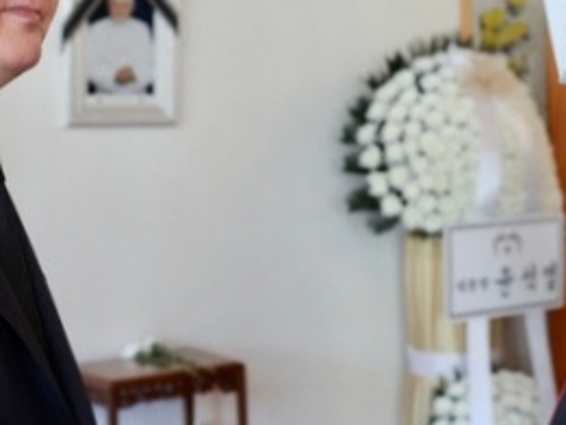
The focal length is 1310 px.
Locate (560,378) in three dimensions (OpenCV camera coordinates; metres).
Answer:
(1.22, 0.73, 5.71)

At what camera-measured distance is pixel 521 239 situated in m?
4.90

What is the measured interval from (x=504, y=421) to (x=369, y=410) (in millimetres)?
630

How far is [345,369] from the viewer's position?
5161 mm

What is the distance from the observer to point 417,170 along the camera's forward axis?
4.79 metres

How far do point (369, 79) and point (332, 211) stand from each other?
0.53 metres

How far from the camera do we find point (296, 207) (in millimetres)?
4969

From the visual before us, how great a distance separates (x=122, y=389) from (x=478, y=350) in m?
1.39

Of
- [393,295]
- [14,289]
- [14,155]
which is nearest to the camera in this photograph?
[14,289]

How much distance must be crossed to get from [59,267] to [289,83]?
1138 mm

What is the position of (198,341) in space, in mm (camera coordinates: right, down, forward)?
(-306, 468, 4754)

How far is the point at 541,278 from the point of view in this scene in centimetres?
500

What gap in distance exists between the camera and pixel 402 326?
531 cm

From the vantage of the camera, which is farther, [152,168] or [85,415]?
[152,168]

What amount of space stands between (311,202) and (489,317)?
803 millimetres

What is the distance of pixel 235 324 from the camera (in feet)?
15.9

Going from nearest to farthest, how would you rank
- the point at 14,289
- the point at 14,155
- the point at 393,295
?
1. the point at 14,289
2. the point at 14,155
3. the point at 393,295

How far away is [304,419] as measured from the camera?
199 inches

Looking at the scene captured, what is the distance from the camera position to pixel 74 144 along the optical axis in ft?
14.5

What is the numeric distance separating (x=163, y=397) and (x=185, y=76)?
1159mm

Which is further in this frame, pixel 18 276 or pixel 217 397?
pixel 217 397

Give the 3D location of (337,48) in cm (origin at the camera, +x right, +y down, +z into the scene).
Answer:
(21, -63, 503)

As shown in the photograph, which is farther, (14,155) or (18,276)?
(14,155)
